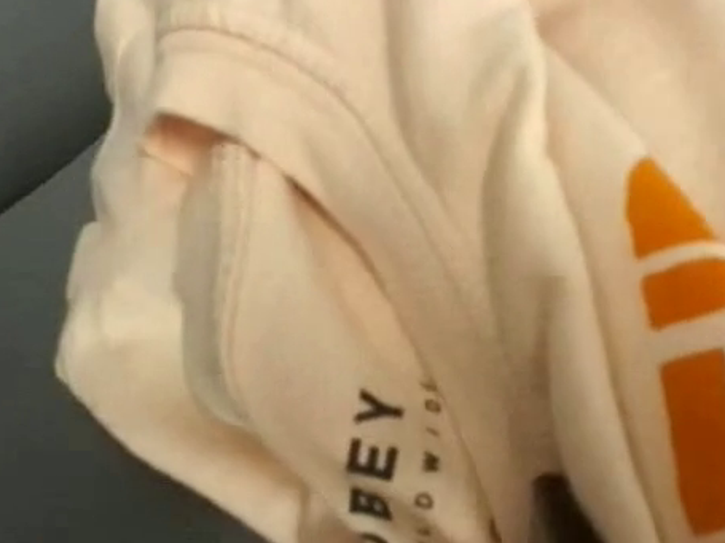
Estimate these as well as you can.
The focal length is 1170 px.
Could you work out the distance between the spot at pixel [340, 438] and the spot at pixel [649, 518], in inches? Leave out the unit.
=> 2
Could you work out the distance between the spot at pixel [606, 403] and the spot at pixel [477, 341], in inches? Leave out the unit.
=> 1
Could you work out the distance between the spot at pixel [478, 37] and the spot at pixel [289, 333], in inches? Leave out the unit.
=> 2
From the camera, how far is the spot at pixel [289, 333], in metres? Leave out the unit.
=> 0.18
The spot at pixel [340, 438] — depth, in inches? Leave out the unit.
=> 7
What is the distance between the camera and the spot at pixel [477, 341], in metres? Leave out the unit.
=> 0.17
